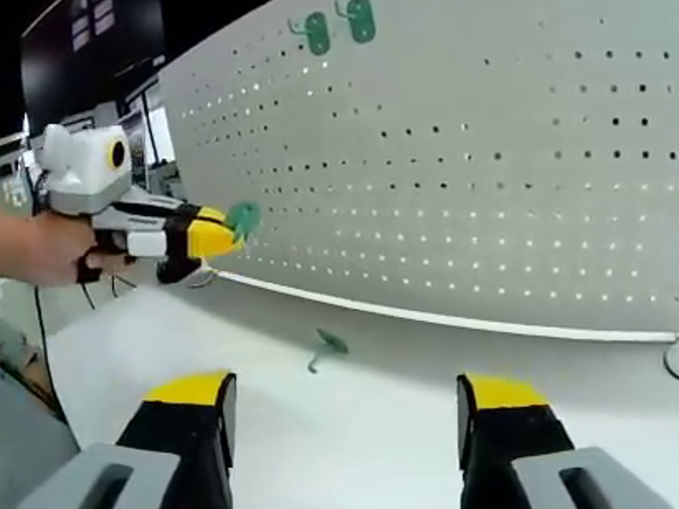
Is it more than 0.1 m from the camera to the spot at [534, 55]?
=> yes
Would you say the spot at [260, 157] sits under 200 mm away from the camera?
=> no
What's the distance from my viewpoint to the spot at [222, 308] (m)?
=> approximately 0.491 m
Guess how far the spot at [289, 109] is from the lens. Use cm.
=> approximately 35.5 cm
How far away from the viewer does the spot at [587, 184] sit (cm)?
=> approximately 22.5 cm
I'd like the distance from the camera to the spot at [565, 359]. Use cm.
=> approximately 26.4 cm
